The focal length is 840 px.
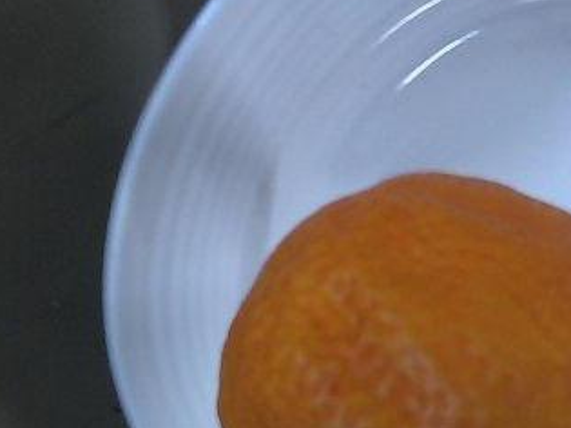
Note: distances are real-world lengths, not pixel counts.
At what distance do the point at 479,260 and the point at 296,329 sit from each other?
0.107ft

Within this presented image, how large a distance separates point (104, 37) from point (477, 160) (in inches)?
3.80

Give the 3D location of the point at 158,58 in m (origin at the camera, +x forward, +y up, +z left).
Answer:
(0.202, 0.037, 0.030)

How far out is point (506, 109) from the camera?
0.210 metres

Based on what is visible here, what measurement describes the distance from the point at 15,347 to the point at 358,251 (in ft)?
0.396

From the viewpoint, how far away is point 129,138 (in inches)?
8.19

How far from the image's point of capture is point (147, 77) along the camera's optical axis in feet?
0.667

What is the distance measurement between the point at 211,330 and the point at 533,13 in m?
0.105

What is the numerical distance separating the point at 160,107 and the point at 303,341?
2.38 inches

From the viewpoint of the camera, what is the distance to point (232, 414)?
0.458 ft

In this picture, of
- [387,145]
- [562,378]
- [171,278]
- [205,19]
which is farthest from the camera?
[387,145]

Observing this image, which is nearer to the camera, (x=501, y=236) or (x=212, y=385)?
(x=501, y=236)

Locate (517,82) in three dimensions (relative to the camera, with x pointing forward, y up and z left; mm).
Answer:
(206, 33, -58)

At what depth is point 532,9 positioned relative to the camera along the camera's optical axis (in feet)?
0.629

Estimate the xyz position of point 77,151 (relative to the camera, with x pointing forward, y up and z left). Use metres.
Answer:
(0.207, 0.015, 0.050)

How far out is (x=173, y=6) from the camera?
0.648 feet

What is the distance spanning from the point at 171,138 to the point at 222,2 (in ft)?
0.095

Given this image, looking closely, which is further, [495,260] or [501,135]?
[501,135]

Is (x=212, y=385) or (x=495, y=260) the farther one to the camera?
(x=212, y=385)

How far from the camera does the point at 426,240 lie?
142 mm

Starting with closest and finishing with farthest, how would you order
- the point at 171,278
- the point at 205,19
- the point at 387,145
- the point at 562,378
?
the point at 562,378
the point at 205,19
the point at 171,278
the point at 387,145

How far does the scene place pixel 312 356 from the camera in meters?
0.131

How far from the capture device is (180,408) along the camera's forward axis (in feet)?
0.652
